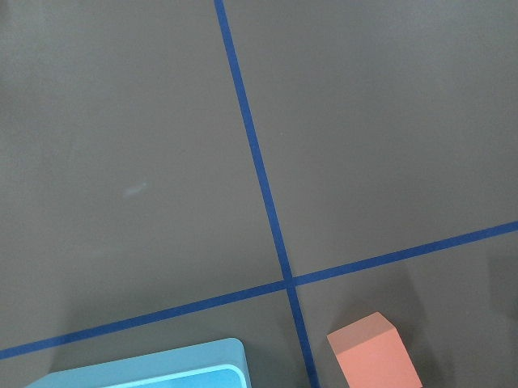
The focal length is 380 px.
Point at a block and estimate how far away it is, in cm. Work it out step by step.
Position in the image: (371, 353)
Edge pixels: (344, 374), (404, 347)
Apparent span = sqrt((404 - 344)**2 + (374 - 347)**2) = 66 px
Real span ~ 6.2 cm
Distance from the camera = focal length * real span / apparent span = 380 * 6.2 / 66 = 35.7 cm
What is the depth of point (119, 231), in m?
0.42
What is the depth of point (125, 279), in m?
0.42
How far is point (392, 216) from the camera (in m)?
0.42
